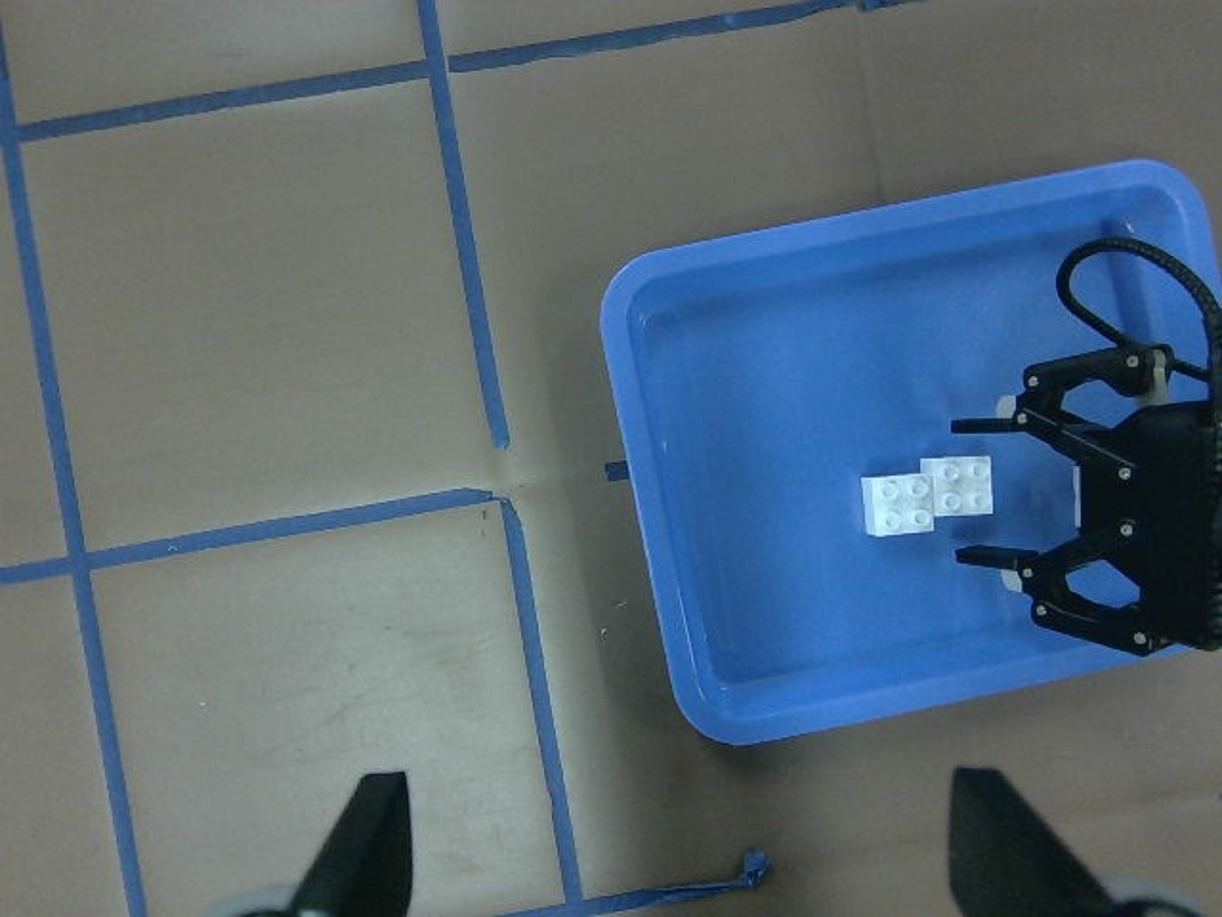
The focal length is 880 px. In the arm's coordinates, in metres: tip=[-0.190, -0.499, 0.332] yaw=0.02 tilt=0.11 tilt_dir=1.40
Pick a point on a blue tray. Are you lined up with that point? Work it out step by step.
Blue tray: at (791, 362)
Going straight down, the gripper lands at: (625, 566)
Gap right in the picture ≈ 0.094 m
Gap up in the picture ≈ 0.115 m
Picture right, in the arm's axes = (cos(yaw), sin(yaw)) = (cos(0.02), sin(0.02)) = (1.000, 0.020)
Picture up, in the arm's axes = (-sin(yaw), cos(yaw)) = (-0.020, 1.000)
Move = gap right × picture right + gap up × picture up = 0.094 × (1.000, 0.020) + 0.115 × (-0.020, 1.000) = (0.092, 0.117) m
New position = tip + move = (-0.190, -0.499) + (0.092, 0.117) = (-0.098, -0.382) m
Distance to move = √(0.092² + 0.117²) = 0.149 m
Lined up (within 0.02 m)? 0.149 ≥ 0.02, so no
